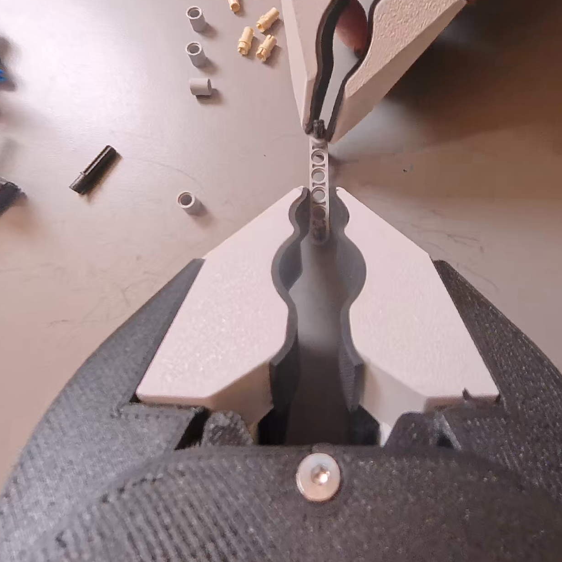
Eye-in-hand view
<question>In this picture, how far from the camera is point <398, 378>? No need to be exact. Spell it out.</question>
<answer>Seven centimetres.</answer>
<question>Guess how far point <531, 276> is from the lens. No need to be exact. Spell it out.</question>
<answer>Fourteen centimetres.</answer>
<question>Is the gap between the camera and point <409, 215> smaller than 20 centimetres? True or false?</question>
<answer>True.</answer>
